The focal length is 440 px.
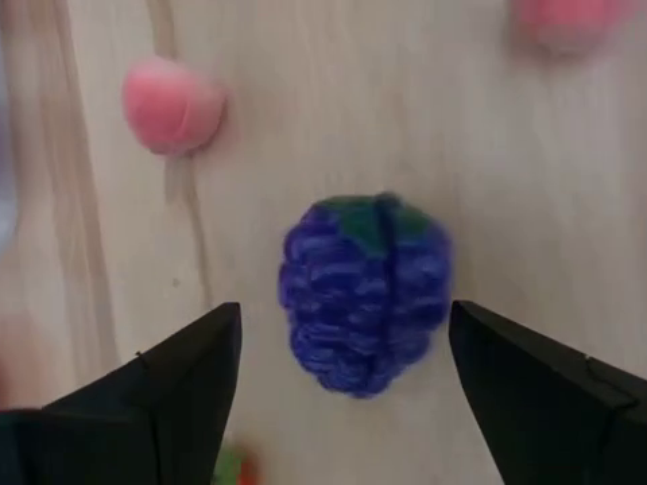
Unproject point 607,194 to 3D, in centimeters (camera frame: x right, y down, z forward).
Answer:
(8.3, -1.4, 13.2)

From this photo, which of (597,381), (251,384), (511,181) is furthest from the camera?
(251,384)

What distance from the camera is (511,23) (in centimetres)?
13.6

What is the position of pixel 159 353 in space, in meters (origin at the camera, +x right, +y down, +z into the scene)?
(-0.028, 0.019, 0.074)

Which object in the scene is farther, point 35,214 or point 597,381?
point 35,214

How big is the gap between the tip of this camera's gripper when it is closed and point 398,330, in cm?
1.5

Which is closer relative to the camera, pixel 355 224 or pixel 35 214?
pixel 355 224

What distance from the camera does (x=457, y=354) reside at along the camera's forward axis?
0.10 meters

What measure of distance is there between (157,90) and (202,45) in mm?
36

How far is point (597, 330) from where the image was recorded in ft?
0.44

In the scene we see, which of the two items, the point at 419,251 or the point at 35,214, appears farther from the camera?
the point at 35,214

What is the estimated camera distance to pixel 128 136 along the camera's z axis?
0.566ft

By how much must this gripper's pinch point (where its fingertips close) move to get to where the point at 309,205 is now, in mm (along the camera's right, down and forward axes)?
(-11, -32, 46)

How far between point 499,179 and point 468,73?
0.04 m

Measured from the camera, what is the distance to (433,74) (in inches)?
5.61

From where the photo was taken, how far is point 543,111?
135 mm

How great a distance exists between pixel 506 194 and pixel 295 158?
2.77 inches

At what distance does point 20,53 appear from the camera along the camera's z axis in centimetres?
18.5

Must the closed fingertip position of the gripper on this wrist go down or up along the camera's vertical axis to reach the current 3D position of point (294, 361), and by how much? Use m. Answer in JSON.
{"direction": "down", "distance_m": 0.024}

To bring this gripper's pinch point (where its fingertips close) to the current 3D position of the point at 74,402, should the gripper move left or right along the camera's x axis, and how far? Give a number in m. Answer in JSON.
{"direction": "left", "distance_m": 0.040}

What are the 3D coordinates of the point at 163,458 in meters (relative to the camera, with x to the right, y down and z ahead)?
(-0.023, 0.031, 0.061)

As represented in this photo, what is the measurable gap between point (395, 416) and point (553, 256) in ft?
0.24

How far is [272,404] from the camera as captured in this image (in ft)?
0.53

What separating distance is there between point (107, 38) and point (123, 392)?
0.541 ft

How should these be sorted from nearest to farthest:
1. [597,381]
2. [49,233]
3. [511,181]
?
1. [597,381]
2. [511,181]
3. [49,233]

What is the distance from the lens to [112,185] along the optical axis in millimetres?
176

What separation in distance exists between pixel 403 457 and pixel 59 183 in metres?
0.18
